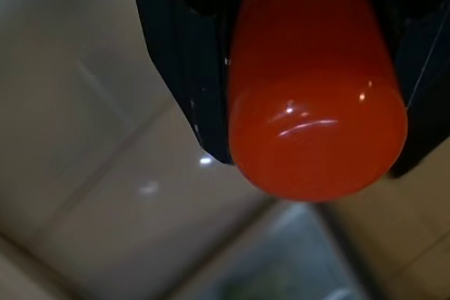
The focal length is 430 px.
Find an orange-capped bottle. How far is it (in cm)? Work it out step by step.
Position in the image: (316, 88)
Edge pixels: (228, 81), (397, 81)
Size in pixels = 397 - 228 = 169 px
True size: about 2.5 cm
Depth = focal length * true size / size in pixels = 430 * 2.5 / 169 = 6.4 cm
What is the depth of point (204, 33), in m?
0.07
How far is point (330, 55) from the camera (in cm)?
6.0
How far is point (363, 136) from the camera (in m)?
0.06
